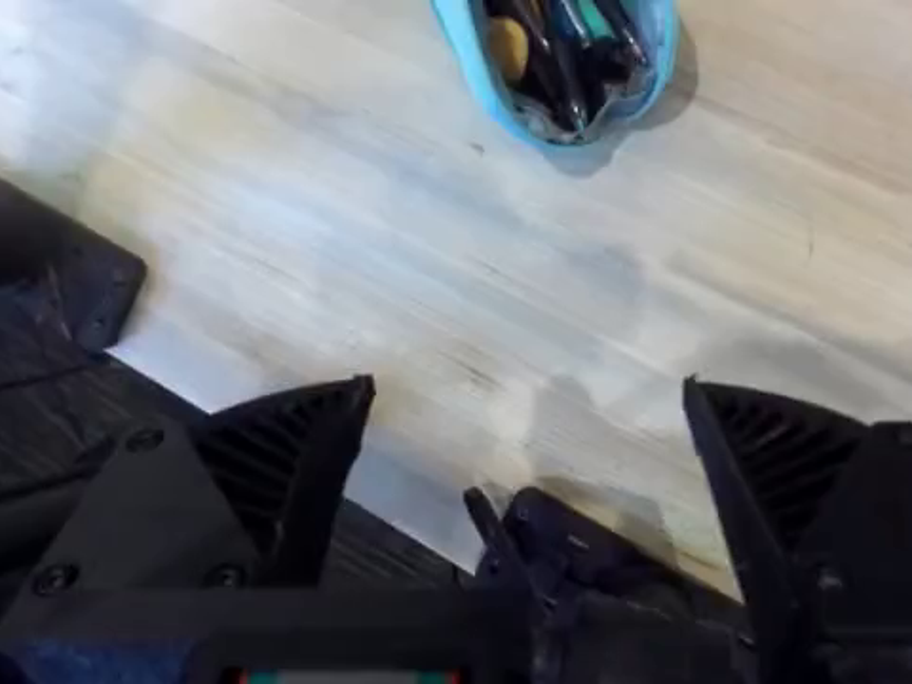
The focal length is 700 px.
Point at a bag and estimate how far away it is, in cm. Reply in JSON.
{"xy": [496, 86], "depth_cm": 33.3}
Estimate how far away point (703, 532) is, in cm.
40.6
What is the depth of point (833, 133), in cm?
38.3
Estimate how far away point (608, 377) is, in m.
0.414
